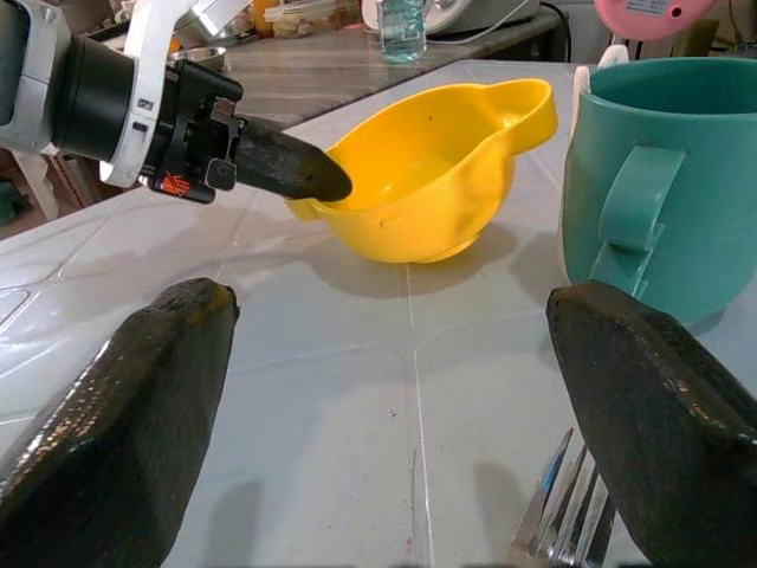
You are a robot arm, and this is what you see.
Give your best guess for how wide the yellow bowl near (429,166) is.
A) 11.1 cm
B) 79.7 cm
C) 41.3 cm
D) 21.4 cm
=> A) 11.1 cm
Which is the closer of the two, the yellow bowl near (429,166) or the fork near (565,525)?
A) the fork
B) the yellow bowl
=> A) the fork
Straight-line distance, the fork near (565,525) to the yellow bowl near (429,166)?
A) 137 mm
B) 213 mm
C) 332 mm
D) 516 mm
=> B) 213 mm
